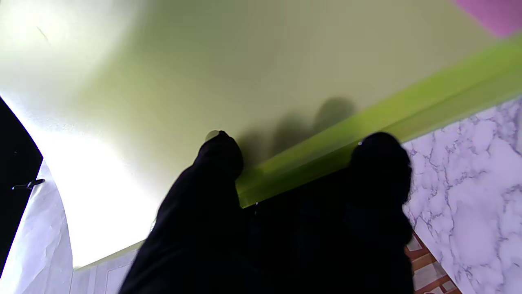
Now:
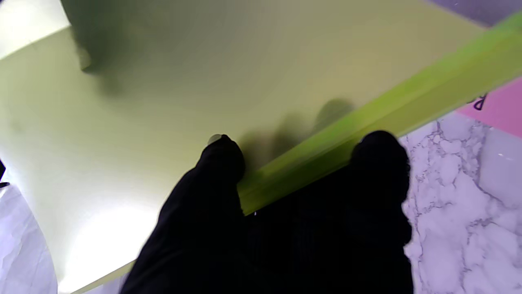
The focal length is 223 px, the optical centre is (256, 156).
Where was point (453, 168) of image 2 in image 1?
[487, 134]
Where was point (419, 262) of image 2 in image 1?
[450, 236]
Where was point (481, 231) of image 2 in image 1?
[518, 197]
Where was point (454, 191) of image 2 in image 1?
[488, 159]
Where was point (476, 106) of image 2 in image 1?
hidden
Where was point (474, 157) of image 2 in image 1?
[511, 119]
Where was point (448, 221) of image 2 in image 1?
[482, 190]
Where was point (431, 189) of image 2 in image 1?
[462, 159]
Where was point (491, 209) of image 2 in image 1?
out of view
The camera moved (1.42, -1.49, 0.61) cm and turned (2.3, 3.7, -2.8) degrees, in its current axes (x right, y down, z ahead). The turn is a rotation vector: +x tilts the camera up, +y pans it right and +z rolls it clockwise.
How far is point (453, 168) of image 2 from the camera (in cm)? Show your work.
In image 1: (487, 134)
Lens distortion: small
Corrected for the turn = (487, 134) rotated by (-2.3, -3.7, 2.8) degrees = (459, 154)
Parallax in y = 154 - 168 = -14 px
Pixels from centre = 154 - 156 = -2 px
Depth = (focal length * move down - pixels from centre * move ahead) / parallax = (223 * (-1.49) - (-2) * 0.61) / (-14) = (-332.27 - (-1.22)) / (-14) = -331.05 / (-14) = 23.6 cm
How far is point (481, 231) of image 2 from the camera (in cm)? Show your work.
In image 1: (518, 197)
Lens distortion: too large to triangulate
Depth by eye ≈ 22.9 cm
